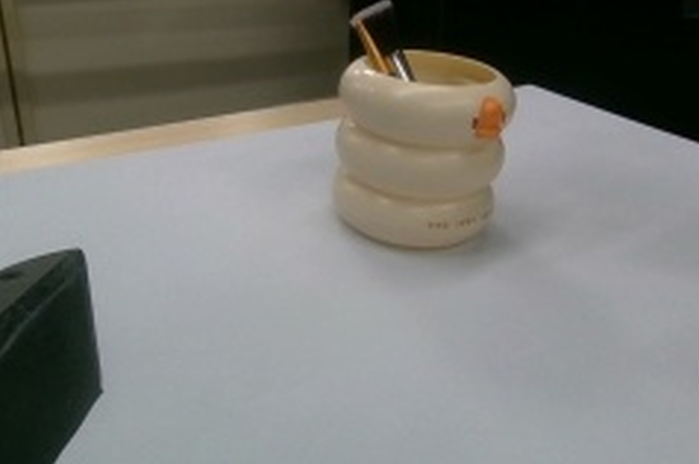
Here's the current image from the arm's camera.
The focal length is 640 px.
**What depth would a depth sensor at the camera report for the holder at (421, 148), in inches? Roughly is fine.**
Around 14 inches.

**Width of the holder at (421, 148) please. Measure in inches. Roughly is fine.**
Around 4 inches.

